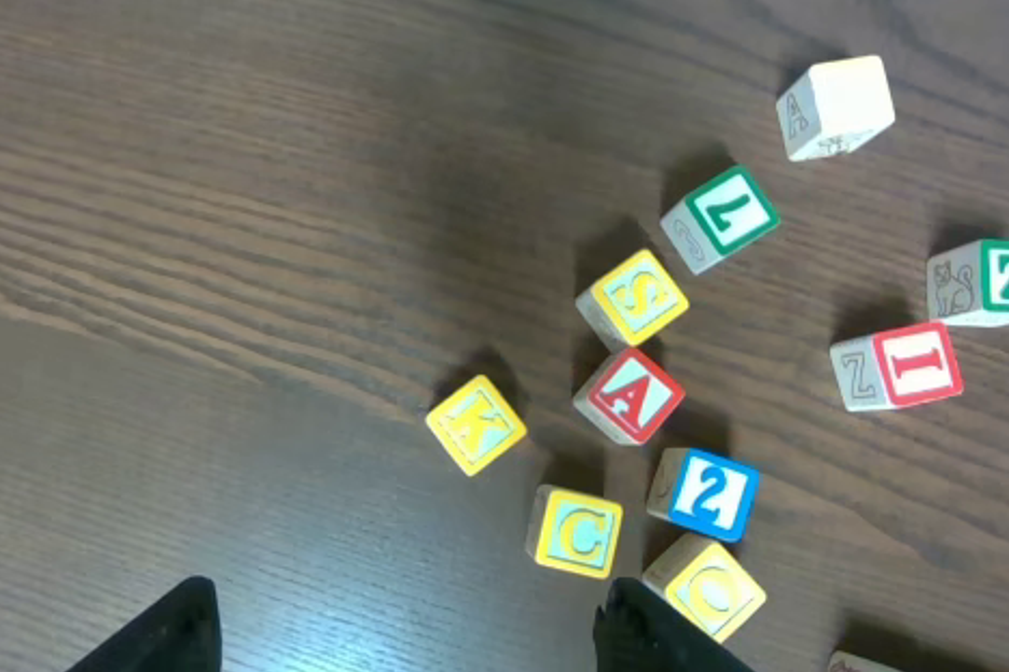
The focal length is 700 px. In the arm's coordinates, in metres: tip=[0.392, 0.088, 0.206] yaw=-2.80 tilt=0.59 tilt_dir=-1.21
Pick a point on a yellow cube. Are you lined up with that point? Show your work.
Yellow cube: pixel (695, 576)
Where the gripper would land: (406, 511)
Offset right in the image ≈ 0.112 m
Offset up in the image ≈ -0.023 m
Image right, in the arm's axes = (cos(yaw), sin(yaw)) = (cos(-2.80), sin(-2.80)) = (-0.942, -0.335)
Image up, in the arm's axes = (-sin(yaw), cos(yaw)) = (0.335, -0.942)
Move = offset right × image right + offset up × image up = 0.112 × (-0.942, -0.335) + (-0.023) × (0.335, -0.942) = (-0.113, -0.016) m
Target = tip + move = (0.392, 0.088) + (-0.113, -0.016) = (0.279, 0.072) m
Distance to move = √((-0.113)² + (-0.016)²) = 0.114 m
Lined up (within 0.02 m)? 0.114 ≥ 0.02, so no
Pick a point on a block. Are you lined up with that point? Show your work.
Block: pixel (835, 108)
Where the gripper would land: (406, 511)
Offset right in the image ≈ 0.177 m
Offset up in the image ≈ 0.166 m
Image right, in the arm's axes = (cos(yaw), sin(yaw)) = (cos(-2.80), sin(-2.80)) = (-0.942, -0.335)
Image up, in the arm's axes = (-sin(yaw), cos(yaw)) = (0.335, -0.942)
Move = offset right × image right + offset up × image up = 0.177 × (-0.942, -0.335) + 0.166 × (0.335, -0.942) = (-0.111, -0.216) m
Target = tip + move = (0.392, 0.088) + (-0.111, -0.216) = (0.281, -0.128) m
Distance to move = √((-0.111)² + (-0.216)²) = 0.243 m
Lined up (within 0.02 m)? 0.243 ≥ 0.02, so no
